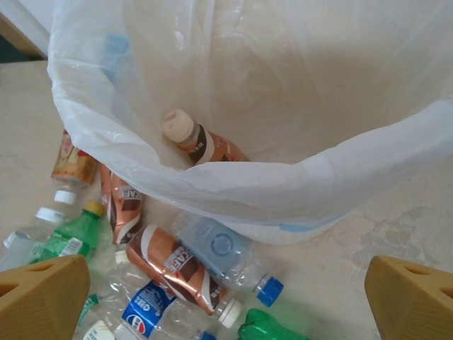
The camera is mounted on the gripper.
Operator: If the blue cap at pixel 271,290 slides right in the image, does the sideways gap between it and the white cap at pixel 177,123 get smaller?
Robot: No
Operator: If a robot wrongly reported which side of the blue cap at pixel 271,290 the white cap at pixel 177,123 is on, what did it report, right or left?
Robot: Right
